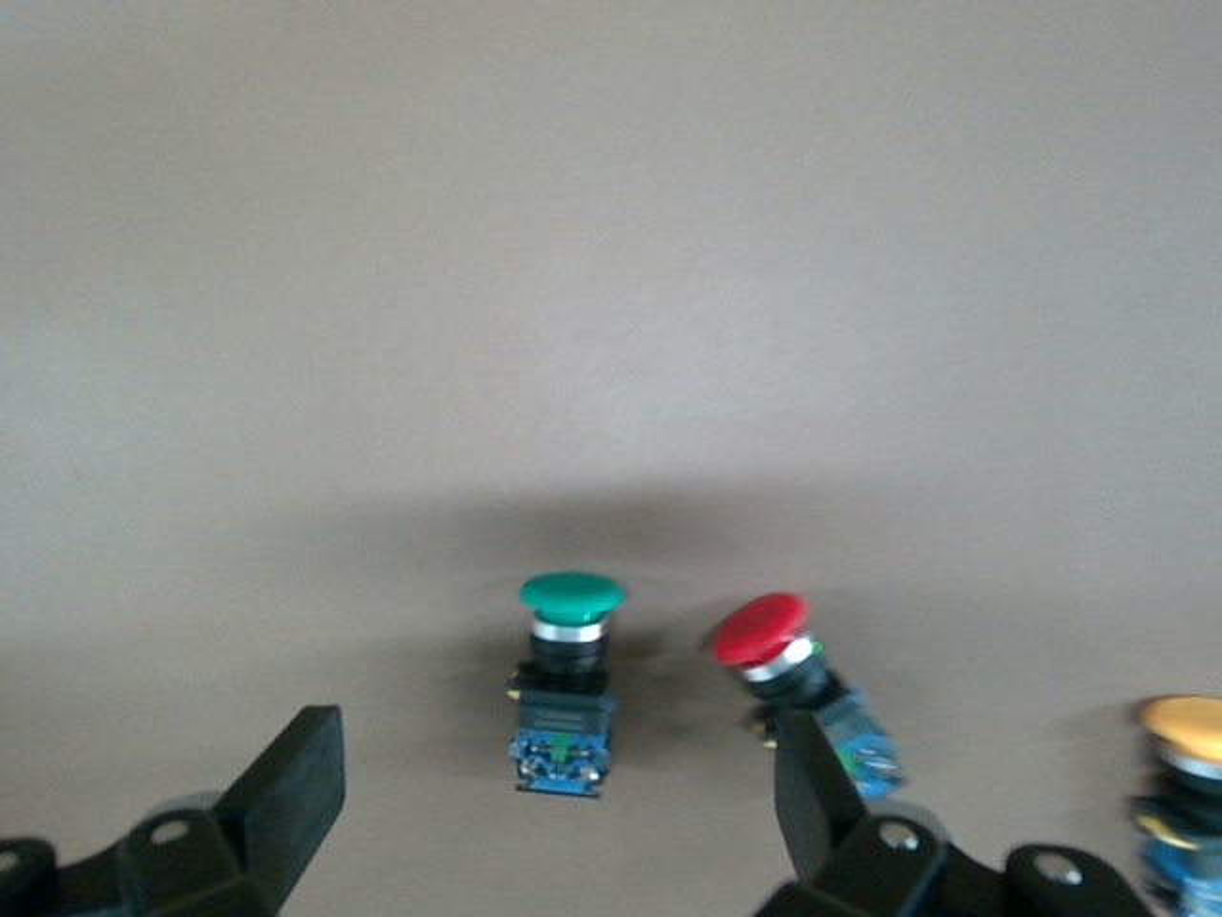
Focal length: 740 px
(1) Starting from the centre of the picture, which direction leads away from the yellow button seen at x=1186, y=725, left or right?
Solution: left
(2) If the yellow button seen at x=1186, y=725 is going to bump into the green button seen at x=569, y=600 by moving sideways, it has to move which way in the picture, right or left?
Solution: left
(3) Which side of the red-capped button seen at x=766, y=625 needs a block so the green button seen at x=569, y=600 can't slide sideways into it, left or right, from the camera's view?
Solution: left
